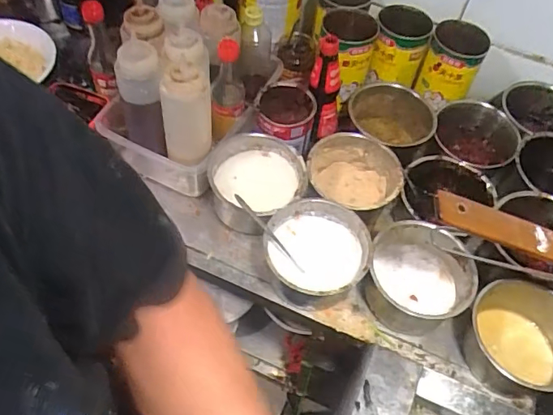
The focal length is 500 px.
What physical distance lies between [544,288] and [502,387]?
15.4 centimetres

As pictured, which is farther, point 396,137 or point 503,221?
point 396,137

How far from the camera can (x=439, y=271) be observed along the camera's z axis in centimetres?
80.3

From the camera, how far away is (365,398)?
69.0 centimetres

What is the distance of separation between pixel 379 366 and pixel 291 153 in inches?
14.13

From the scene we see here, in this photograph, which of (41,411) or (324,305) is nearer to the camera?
(41,411)

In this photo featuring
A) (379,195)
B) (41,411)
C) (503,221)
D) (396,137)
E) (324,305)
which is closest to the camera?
(41,411)

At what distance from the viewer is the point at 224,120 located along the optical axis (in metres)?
0.85

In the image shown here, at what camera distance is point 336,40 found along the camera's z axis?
31.94 inches

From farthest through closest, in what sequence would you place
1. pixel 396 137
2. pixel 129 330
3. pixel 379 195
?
pixel 396 137 → pixel 379 195 → pixel 129 330

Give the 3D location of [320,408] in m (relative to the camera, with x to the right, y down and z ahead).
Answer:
(0.124, 0.564, 1.409)

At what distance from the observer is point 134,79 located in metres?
0.72

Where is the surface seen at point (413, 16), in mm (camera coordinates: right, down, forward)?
(255, -354, 918)

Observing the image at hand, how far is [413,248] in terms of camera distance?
2.650 ft

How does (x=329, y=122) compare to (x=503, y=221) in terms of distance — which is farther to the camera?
(x=329, y=122)

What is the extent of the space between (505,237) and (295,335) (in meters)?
0.66

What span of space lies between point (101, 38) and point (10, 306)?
661 millimetres

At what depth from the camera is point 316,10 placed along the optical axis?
3.315 feet

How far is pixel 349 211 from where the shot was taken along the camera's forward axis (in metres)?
0.77

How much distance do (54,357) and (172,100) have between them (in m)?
0.48

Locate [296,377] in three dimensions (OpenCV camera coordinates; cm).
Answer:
(4.3, 36.4, 107.8)

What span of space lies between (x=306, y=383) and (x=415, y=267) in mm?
403

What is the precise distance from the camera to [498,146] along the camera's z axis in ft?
3.09
